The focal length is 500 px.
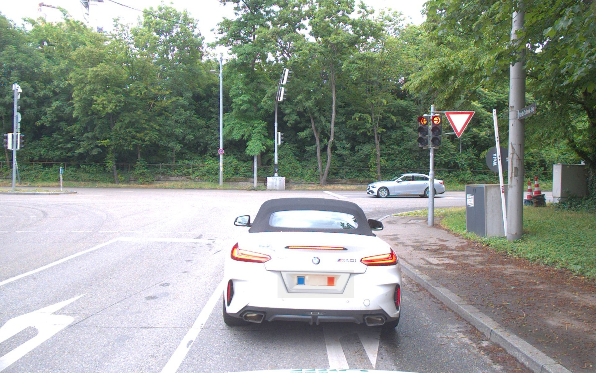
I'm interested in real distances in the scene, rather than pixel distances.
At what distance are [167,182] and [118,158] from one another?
476cm

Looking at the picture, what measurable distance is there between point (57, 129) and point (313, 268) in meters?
42.0

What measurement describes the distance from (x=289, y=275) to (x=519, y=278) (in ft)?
15.0

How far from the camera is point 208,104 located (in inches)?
1738

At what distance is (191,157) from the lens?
4282 centimetres

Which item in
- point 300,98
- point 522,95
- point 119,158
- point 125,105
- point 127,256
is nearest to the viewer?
point 127,256

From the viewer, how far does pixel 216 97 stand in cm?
4479

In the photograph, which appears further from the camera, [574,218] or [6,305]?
[574,218]

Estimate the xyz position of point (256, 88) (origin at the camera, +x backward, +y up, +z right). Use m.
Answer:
(-40.73, 7.37, -3.78)

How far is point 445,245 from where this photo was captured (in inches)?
440

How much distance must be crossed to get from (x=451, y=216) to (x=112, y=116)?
99.9ft

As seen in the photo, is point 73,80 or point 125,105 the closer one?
point 125,105

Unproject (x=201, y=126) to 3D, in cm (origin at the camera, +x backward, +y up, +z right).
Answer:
(-4395, 479, -888)

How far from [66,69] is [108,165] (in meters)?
7.53

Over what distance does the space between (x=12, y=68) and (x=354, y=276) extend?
40.1 meters

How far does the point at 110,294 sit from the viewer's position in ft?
21.6

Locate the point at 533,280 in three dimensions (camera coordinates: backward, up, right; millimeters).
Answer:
(-7356, -1355, 3382)

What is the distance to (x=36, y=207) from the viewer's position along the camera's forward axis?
69.0 feet

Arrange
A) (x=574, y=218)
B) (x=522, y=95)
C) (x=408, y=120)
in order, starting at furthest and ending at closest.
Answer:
1. (x=408, y=120)
2. (x=574, y=218)
3. (x=522, y=95)

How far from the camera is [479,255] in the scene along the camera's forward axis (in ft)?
32.6

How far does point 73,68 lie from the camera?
39683 mm

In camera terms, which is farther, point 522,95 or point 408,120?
point 408,120

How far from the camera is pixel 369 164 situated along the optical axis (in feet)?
136
